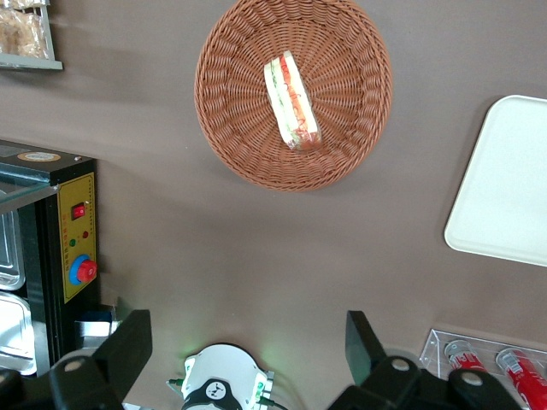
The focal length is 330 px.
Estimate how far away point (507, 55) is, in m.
0.486
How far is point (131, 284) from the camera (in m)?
0.704
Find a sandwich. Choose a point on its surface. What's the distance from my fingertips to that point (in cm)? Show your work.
Where the fingertips would meet: pixel (251, 315), depth ≈ 16.3 cm
Sandwich: pixel (291, 101), depth ≈ 45.2 cm
Forward = object depth - fingertip depth = 45.2 - 16.3 = 28.9 cm
Right of the fingertips ≈ 3.3 cm
Down from the fingertips ≈ -20.0 cm
Total distance = √(forward² + right² + down²) = √(28.9² + 3.3² + (-20.0)²) = 35.3 cm
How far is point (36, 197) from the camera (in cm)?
48.4
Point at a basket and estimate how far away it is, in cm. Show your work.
Position in the image: (359, 129)
Edge pixels: (194, 95), (391, 95)
Apparent size = 391 - 194 = 197 px
Actual size ≈ 29.2 cm
Distance = focal length · actual size / apparent size = 330 · 29.2 / 197 = 48.9 cm
